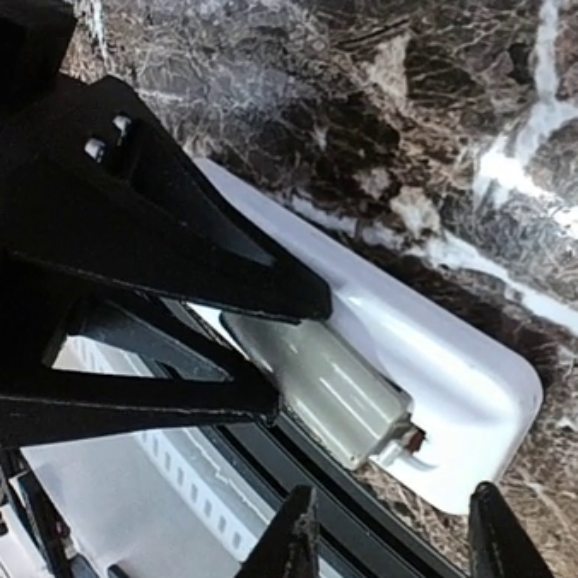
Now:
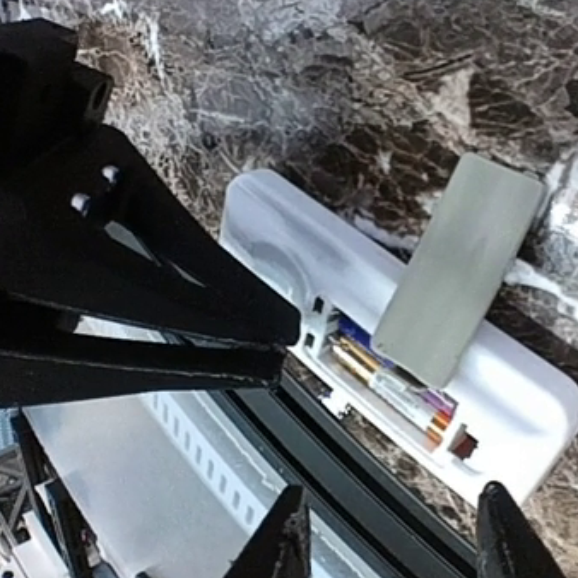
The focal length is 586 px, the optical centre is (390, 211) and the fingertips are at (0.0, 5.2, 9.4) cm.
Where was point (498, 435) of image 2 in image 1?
[447, 425]
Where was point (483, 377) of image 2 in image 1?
[431, 364]
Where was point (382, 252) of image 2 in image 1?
[319, 235]
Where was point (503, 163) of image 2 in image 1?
[442, 136]
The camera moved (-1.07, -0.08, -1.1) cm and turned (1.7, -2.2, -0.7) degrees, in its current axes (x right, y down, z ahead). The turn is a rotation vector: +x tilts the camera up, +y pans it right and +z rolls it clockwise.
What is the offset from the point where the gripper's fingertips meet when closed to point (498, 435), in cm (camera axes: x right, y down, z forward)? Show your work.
Same point in image 1: (447, 425)
Lens distortion: too large to triangulate
Estimated depth ≈ 13.4 cm
Right of the camera ≈ 2.6 cm
Down from the camera ≈ 5.4 cm
Offset = (right, down, depth) - fingertips = (2.6, 5.4, 13.4) - (0.0, 5.2, 9.4) = (2.6, 0.2, 4.0) cm
Would closing now pinch that exact spot? no
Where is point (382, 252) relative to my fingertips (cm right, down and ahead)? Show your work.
Same point in image 1: (319, 235)
Lens distortion: small
Without the rotation = (319, 235) rotated by (-1.7, 2.2, 0.7) degrees = (341, 252)
Disparity in x = 341 - 382 = -41 px
Pixels from centre = 341 - 390 = -49 px
Depth = (focal length × move right - pixels from centre × move ahead) / disparity = (586 × (-1.07) - (-49) × (-1.1)) / (-41) = (-627.02 - 53.9) / (-41) = -680.92 / (-41) = 16.6 cm
Right of the camera = (x - centre x) × depth / focal length = (382 - 390) × 16.6 / 586 = -0.2 cm
Down from the camera = (y - centre y) × depth / focal length = (252 - 211) × 16.6 / 586 = 1.2 cm
Offset = (right, down, depth) - fingertips = (-0.2, 1.2, 16.6) - (0.0, 5.2, 9.4) = (-0.2, -4.0, 7.2) cm
Would closing now pinch that exact spot? no
